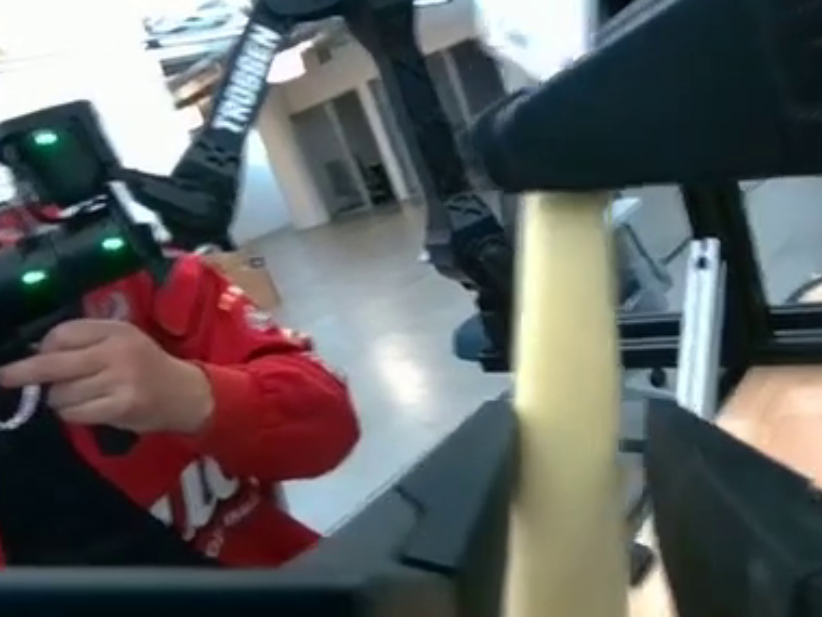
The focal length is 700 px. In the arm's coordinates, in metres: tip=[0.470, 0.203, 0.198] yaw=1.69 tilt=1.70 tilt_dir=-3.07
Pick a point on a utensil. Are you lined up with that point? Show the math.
Utensil: at (565, 345)
Spot straight below the gripper: (573, 427)
Error right in the picture: about 0.003 m
Error up in the picture: about -0.001 m
Picture right, in the arm's axes = (cos(yaw), sin(yaw)) = (cos(1.69), sin(1.69)) = (-0.119, 0.993)
Picture up, in the arm's axes = (-sin(yaw), cos(yaw)) = (-0.993, -0.119)
Move = error right * picture right + error up * picture up = 0.003 * (-0.119, 0.993) + (-0.001) * (-0.993, -0.119) = (0.001, 0.003) m
New position = tip + move = (0.470, 0.203) + (0.001, 0.003) = (0.471, 0.206) m
Distance to move = sqrt(0.001^2 + 0.003^2) = 0.003 m
Lined up (within 0.02 m)? 0.003 < 0.02, so yes
